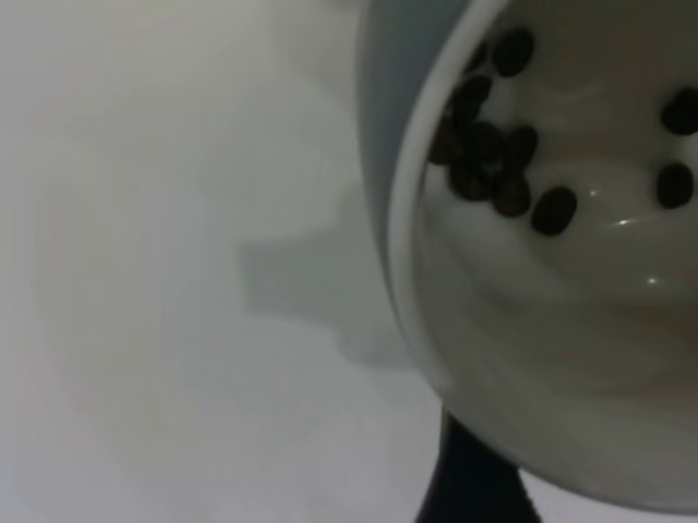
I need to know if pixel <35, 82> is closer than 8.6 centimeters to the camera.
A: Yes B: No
B
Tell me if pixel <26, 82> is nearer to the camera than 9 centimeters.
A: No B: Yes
A
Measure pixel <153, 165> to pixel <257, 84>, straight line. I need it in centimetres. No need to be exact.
4 centimeters
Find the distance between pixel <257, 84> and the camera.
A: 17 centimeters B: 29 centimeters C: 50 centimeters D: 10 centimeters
A
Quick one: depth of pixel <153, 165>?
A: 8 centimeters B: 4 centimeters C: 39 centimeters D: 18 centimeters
D
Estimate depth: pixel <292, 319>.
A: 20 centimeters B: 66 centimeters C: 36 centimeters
A
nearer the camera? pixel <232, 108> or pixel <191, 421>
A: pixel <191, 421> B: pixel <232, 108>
B
